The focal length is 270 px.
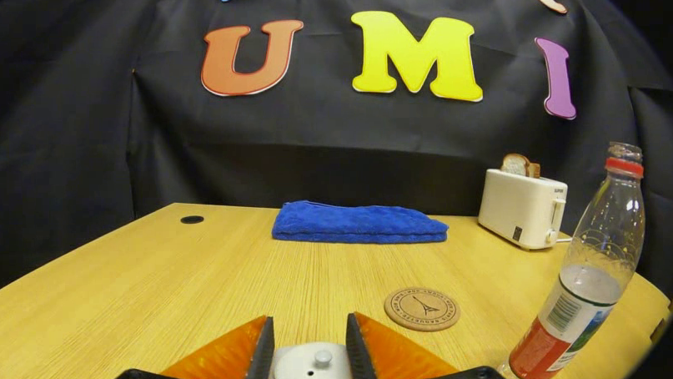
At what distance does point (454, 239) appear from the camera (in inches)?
19.58

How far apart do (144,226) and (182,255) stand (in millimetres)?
201

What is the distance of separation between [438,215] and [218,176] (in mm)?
594

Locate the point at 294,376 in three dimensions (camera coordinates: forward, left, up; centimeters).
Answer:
(8.6, 1.6, -8.9)

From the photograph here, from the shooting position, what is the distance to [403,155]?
24.30 inches

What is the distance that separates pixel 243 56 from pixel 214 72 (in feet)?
0.313

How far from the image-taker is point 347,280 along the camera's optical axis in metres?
0.329

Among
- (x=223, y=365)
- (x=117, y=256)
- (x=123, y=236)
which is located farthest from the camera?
(x=123, y=236)

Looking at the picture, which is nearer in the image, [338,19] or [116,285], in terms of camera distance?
[116,285]

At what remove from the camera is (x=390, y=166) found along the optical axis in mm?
626

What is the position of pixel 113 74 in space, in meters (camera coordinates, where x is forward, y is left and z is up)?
(0.542, 0.681, 0.440)

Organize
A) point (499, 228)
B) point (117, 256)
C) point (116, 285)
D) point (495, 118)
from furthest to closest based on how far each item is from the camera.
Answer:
point (495, 118) > point (499, 228) > point (117, 256) > point (116, 285)

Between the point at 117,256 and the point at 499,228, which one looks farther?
the point at 499,228

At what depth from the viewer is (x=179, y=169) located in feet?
2.229

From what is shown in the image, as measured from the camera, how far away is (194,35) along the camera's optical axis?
2.052 ft

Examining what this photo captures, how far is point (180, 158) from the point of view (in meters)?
0.666

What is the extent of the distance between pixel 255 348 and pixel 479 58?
799 millimetres

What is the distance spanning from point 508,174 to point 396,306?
1.411 feet

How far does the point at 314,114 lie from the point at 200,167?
0.347m

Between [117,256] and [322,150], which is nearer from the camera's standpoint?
[117,256]

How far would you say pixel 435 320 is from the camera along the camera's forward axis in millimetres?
230

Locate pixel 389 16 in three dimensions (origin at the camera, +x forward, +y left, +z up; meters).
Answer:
(0.574, -0.156, 0.539)

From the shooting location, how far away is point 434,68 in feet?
1.920
